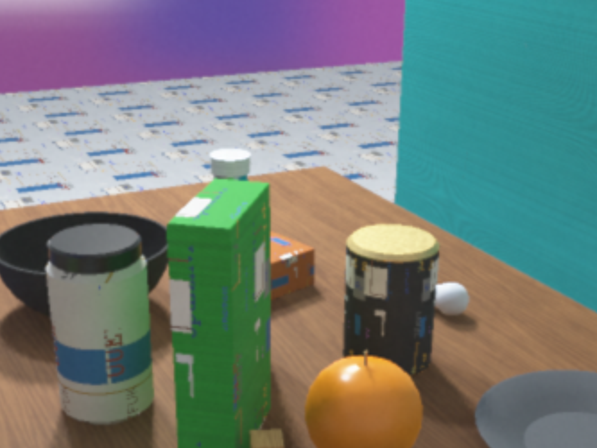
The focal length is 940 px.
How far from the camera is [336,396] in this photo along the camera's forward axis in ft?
1.981

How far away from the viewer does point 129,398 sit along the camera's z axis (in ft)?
2.231

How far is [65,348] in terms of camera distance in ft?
2.180

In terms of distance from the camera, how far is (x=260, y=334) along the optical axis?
2.156 ft

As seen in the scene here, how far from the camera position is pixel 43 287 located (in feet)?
2.591

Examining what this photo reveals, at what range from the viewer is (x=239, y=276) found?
589 millimetres

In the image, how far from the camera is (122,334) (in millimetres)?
661
